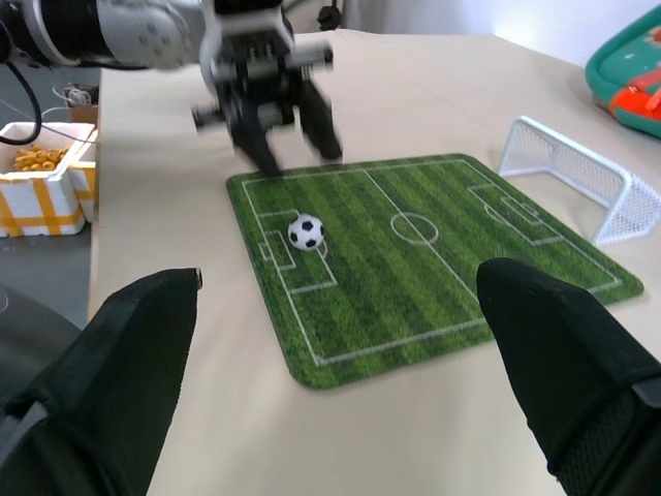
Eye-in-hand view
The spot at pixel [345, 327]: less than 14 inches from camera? yes
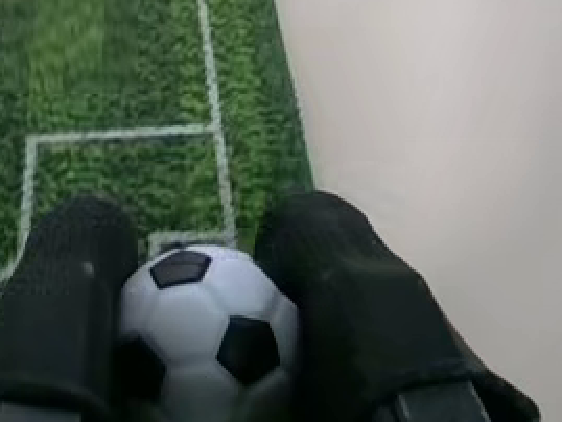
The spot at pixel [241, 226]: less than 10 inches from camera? yes
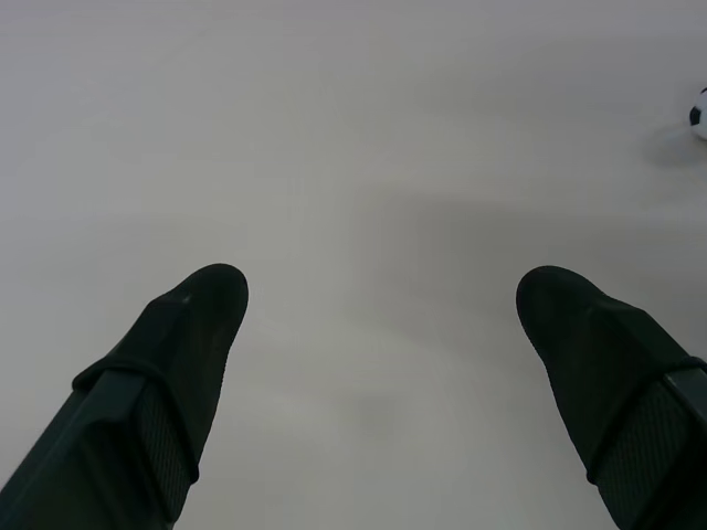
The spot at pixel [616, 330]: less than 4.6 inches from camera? yes
